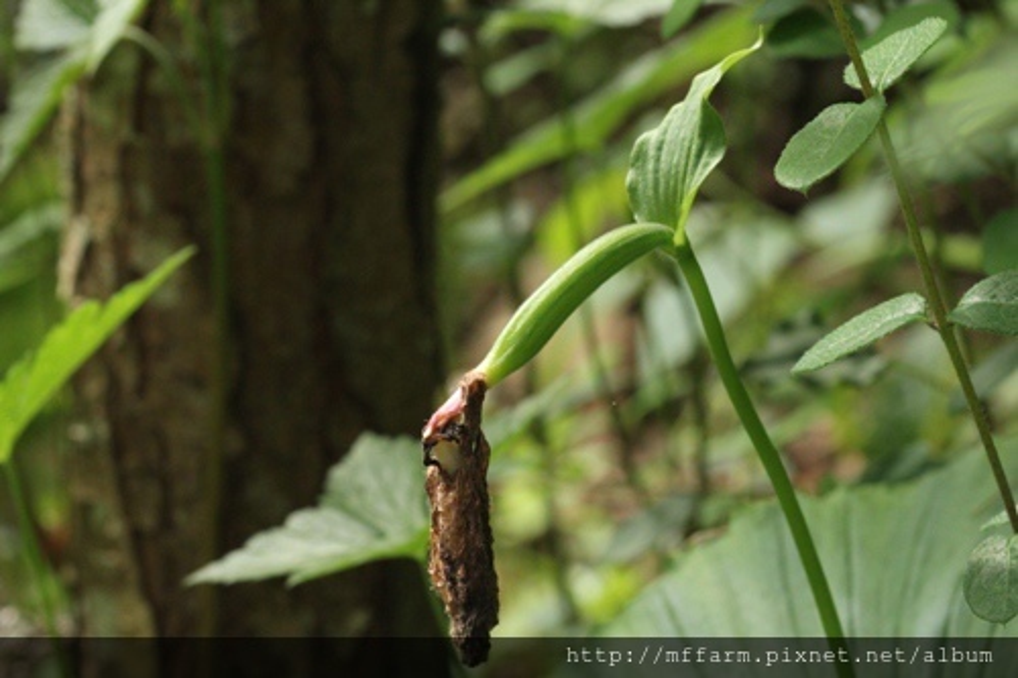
| the broad green leaf located at (605, 106) → the curved green stem located at (762, 444) length | 19.3 cm |
| the spot at (176, 583) → the green leaf located at (341, 520) length | 10.3 cm |
| the spot at (174, 190) → the spot at (320, 227) length | 2.9 cm |
| the curved green stem located at (762, 444) z distance from camera | 25.6 cm |
| camera-to-green leaf located at (341, 520) distance | 32.7 cm |
